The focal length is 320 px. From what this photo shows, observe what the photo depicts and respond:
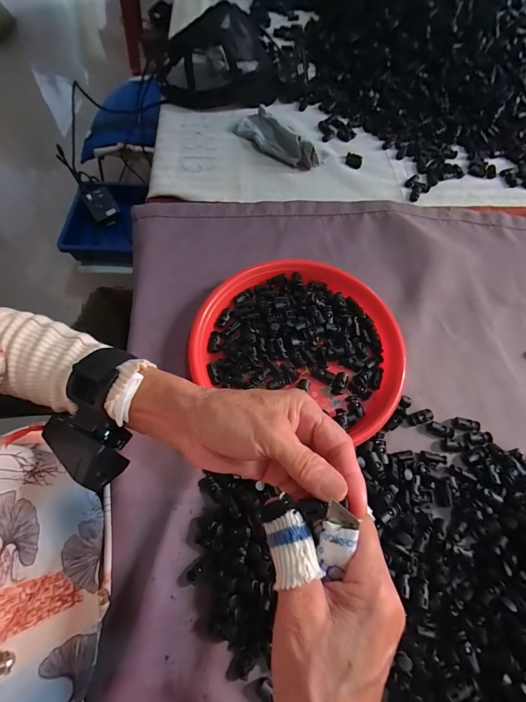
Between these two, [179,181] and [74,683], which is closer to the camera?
[74,683]

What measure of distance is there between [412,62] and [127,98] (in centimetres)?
83.2

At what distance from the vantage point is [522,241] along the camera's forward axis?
51.3cm

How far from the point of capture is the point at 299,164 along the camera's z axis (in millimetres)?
561

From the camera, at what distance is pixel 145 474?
35.1 cm

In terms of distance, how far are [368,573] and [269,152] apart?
619mm

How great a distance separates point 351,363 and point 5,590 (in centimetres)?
37.2

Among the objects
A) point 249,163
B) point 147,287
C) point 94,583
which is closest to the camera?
point 94,583

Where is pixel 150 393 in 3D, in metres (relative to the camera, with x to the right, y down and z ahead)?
(-0.078, 0.030, 0.224)

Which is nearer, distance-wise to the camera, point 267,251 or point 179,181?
point 267,251

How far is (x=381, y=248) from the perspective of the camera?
489mm

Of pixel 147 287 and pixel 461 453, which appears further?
pixel 147 287

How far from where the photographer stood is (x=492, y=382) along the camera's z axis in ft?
1.36

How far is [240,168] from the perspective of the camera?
563mm

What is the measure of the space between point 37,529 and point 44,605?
5.3 centimetres

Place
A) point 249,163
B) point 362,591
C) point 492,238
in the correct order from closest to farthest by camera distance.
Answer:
1. point 362,591
2. point 492,238
3. point 249,163

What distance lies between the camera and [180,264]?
47.5cm

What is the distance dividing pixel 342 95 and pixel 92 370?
0.72 metres

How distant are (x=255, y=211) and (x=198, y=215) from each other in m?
0.09

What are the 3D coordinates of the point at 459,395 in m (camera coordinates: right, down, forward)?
(0.251, 0.056, 0.411)

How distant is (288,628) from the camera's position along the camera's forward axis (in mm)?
156

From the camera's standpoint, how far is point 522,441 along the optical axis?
384mm

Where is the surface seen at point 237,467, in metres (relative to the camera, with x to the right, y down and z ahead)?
(-0.017, 0.080, 0.220)
